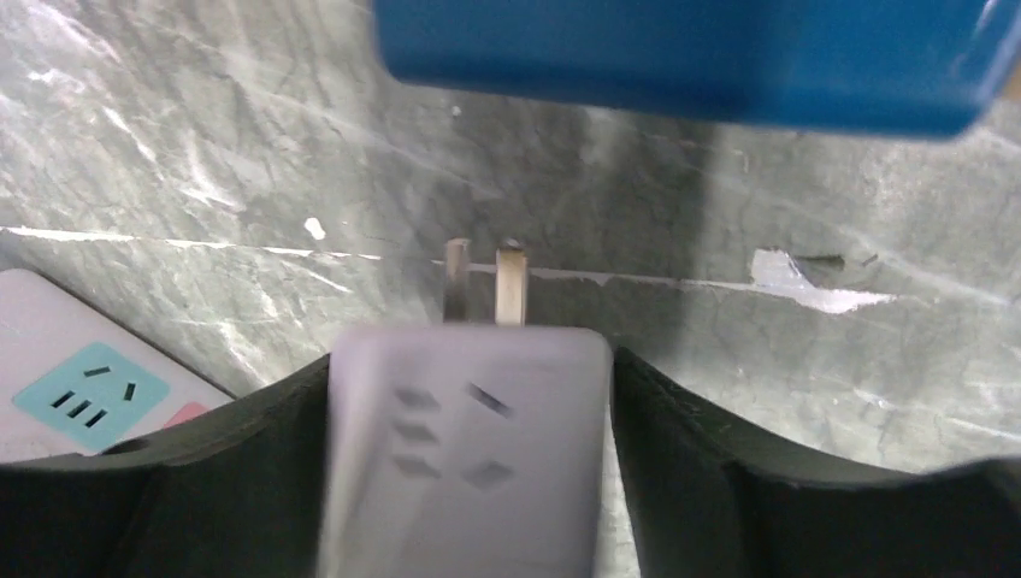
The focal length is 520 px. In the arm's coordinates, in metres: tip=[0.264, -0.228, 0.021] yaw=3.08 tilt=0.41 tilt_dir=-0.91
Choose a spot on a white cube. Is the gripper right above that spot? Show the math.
White cube: pixel (464, 458)
Spot straight below the gripper: (487, 353)
Offset right in the image ≈ 0.009 m (measured in the arm's xy plane; from this camera angle, the point appears left of the landing spot)
Offset up in the image ≈ 0.006 m (measured in the arm's xy plane; from this camera angle, the point appears below the landing spot)
Image right, in the arm's axes = (cos(yaw), sin(yaw)) = (cos(3.08), sin(3.08)) = (-0.998, 0.062)
Image up, in the arm's axes = (-sin(yaw), cos(yaw)) = (-0.062, -0.998)
Move = offset right · image right + offset up · image up = 0.009 · (-0.998, 0.062) + 0.006 · (-0.062, -0.998) = (-0.009, -0.005) m
New position = tip + move = (0.264, -0.228) + (-0.009, -0.005) = (0.255, -0.233) m
Distance to move = √((-0.009)² + (-0.005)²) = 0.010 m
Lined up (within 0.02 m)? 0.010 < 0.02, so yes
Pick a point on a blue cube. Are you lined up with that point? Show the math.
Blue cube: pixel (686, 60)
Spot straight below the gripper: (487, 353)
Offset right in the image ≈ 0.040 m
Offset up in the image ≈ 0.088 m
Image right, in the arm's axes = (cos(yaw), sin(yaw)) = (cos(3.08), sin(3.08)) = (-0.998, 0.062)
Image up, in the arm's axes = (-sin(yaw), cos(yaw)) = (-0.062, -0.998)
Move = offset right · image right + offset up · image up = 0.040 · (-0.998, 0.062) + 0.088 · (-0.062, -0.998) = (-0.045, -0.085) m
New position = tip + move = (0.264, -0.228) + (-0.045, -0.085) = (0.219, -0.313) m
Distance to move = √((-0.045)² + (-0.085)²) = 0.096 m
Lined up (within 0.02 m)? 0.096 ≥ 0.02, so no
